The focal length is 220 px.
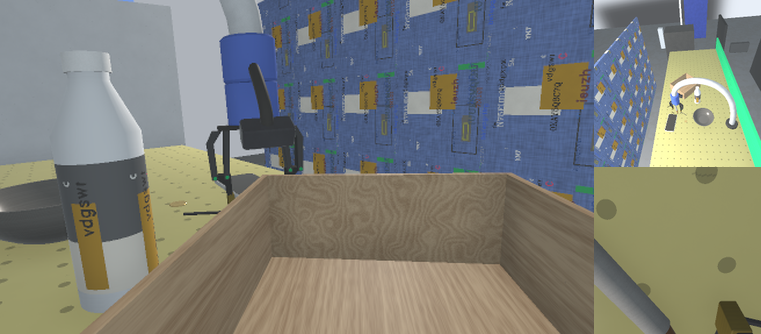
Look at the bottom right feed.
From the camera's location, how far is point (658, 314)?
11.0cm

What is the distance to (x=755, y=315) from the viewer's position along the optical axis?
0.13m

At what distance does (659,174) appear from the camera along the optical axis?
0.311ft

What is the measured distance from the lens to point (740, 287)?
0.12 metres

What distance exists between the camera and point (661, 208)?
100mm

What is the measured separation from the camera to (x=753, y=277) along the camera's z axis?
0.391 ft
